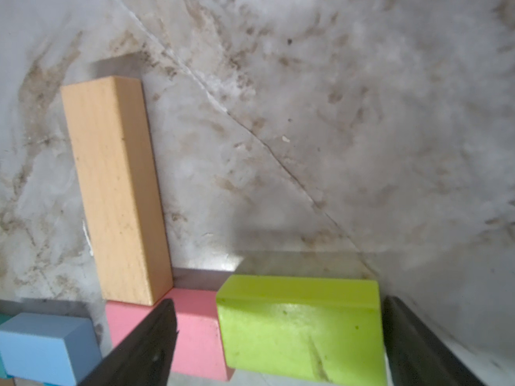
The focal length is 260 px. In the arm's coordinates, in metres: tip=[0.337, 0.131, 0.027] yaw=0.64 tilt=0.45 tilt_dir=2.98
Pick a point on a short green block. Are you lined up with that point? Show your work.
Short green block: at (300, 331)
Spot straight below the gripper: (282, 312)
Offset right in the image ≈ 0.007 m
Offset up in the image ≈ -0.005 m
Image right, in the arm's axes = (cos(yaw), sin(yaw)) = (cos(0.64), sin(0.64)) = (0.802, 0.597)
Image up, in the arm's axes = (-sin(yaw), cos(yaw)) = (-0.597, 0.802)
Move = offset right × image right + offset up × image up = 0.007 × (0.802, 0.597) + (-0.005) × (-0.597, 0.802) = (0.009, 0.000) m
Target = tip + move = (0.337, 0.131) + (0.009, 0.000) = (0.346, 0.131) m
Length of the move = √(0.009² + 0.000²) = 0.009 m
Lined up (within 0.02 m)? 0.009 < 0.02, so yes
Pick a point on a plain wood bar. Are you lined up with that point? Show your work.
Plain wood bar: at (114, 190)
Spot straight below the gripper: (282, 312)
Offset right in the image ≈ -0.071 m
Offset up in the image ≈ 0.037 m
Image right, in the arm's axes = (cos(yaw), sin(yaw)) = (cos(0.64), sin(0.64)) = (0.802, 0.597)
Image up, in the arm's axes = (-sin(yaw), cos(yaw)) = (-0.597, 0.802)
Move = offset right × image right + offset up × image up = -0.071 × (0.802, 0.597) + 0.037 × (-0.597, 0.802) = (-0.079, -0.013) m
Target = tip + move = (0.337, 0.131) + (-0.079, -0.013) = (0.258, 0.118) m
Length of the move = √((-0.079)² + (-0.013)²) = 0.080 m
Lined up (within 0.02 m)? 0.080 ≥ 0.02, so no
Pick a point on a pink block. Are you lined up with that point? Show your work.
Pink block: at (195, 334)
Spot straight below the gripper: (282, 312)
Offset right in the image ≈ -0.037 m
Offset up in the image ≈ -0.018 m
Image right, in the arm's axes = (cos(yaw), sin(yaw)) = (cos(0.64), sin(0.64)) = (0.802, 0.597)
Image up, in the arm's axes = (-sin(yaw), cos(yaw)) = (-0.597, 0.802)
Move = offset right × image right + offset up × image up = -0.037 × (0.802, 0.597) + (-0.018) × (-0.597, 0.802) = (-0.019, -0.037) m
Target = tip + move = (0.337, 0.131) + (-0.019, -0.037) = (0.318, 0.094) m
Length of the move = √((-0.019)² + (-0.037)²) = 0.042 m
Lined up (within 0.02 m)? 0.042 ≥ 0.02, so no
